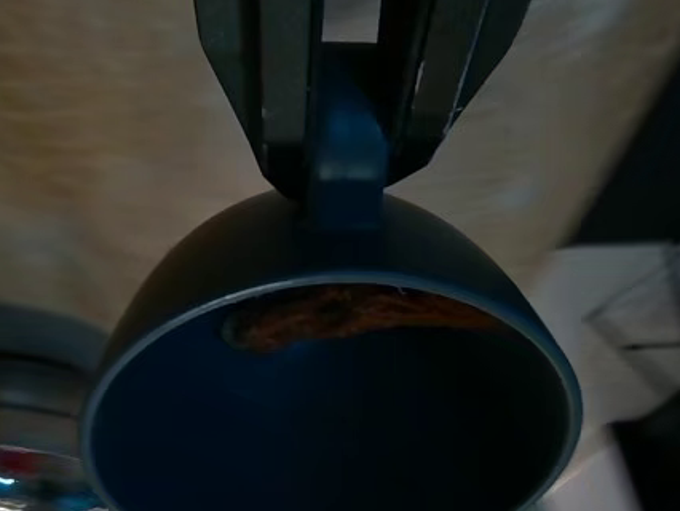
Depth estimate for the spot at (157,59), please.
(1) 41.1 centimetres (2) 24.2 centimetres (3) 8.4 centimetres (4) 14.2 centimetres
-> 2
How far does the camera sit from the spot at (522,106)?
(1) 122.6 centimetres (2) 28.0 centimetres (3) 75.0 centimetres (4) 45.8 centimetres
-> 2
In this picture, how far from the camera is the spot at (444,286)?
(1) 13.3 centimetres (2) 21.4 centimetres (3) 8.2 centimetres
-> 3
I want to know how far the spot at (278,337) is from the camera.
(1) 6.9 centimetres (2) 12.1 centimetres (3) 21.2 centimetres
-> 2
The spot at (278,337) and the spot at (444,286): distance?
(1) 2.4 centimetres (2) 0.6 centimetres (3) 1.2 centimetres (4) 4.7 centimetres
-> 4
